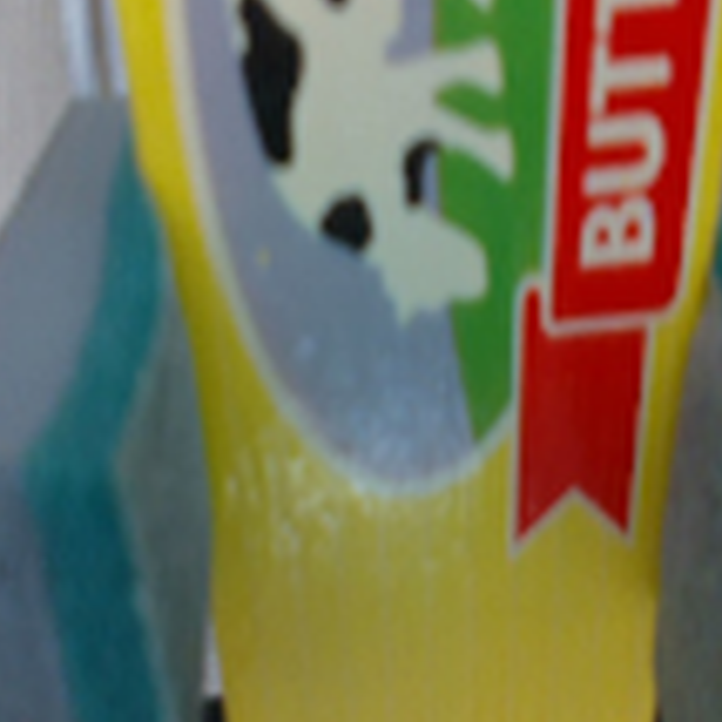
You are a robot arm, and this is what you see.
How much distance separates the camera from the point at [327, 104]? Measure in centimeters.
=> 7.1 centimeters
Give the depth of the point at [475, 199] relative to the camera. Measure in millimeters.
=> 74 millimeters
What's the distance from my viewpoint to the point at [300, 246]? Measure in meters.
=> 0.076 meters
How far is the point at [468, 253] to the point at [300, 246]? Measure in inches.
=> 0.6 inches
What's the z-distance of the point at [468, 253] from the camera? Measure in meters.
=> 0.076 meters
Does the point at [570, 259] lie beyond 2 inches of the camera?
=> yes
